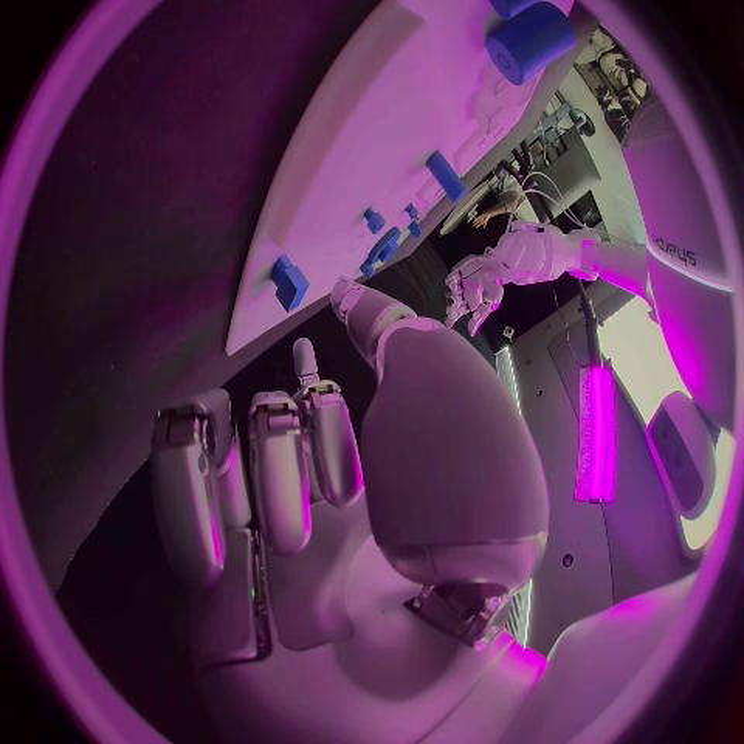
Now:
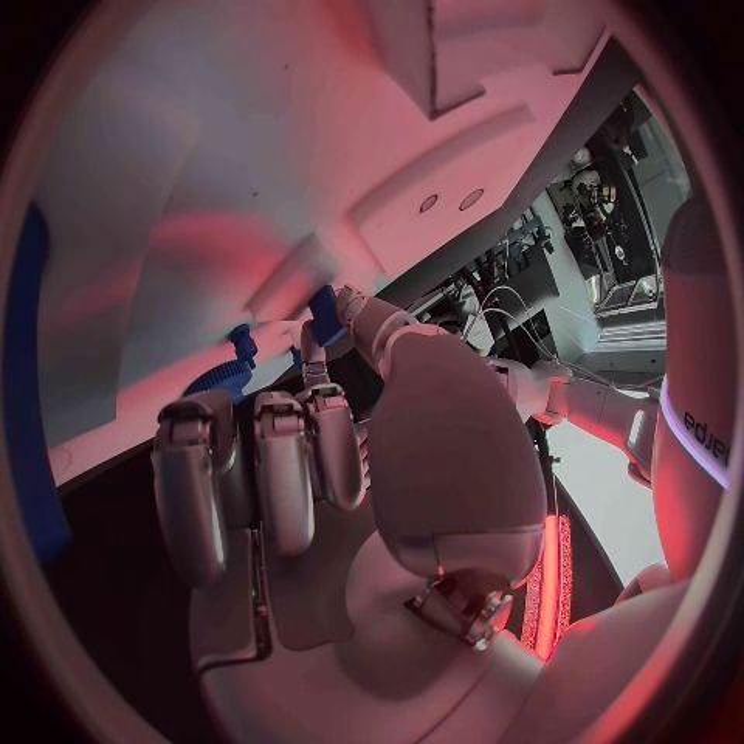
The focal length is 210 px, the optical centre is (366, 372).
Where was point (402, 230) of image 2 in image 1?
[472, 154]
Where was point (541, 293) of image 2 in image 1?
[583, 177]
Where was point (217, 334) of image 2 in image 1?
[405, 205]
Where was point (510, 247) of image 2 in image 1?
[546, 133]
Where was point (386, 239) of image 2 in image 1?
[467, 159]
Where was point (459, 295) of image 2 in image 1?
[502, 186]
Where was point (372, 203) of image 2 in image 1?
[465, 148]
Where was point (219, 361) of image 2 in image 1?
[392, 225]
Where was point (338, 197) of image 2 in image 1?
[456, 149]
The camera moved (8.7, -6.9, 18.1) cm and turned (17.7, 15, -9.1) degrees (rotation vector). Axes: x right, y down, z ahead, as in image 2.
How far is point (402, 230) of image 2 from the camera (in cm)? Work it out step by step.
Match in image 1: (472, 154)
Lens distortion: too large to triangulate
Depth ~ 11.6 cm
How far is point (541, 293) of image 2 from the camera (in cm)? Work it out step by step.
Match in image 1: (583, 177)
Lens distortion: too large to triangulate
Depth ~ 103.7 cm
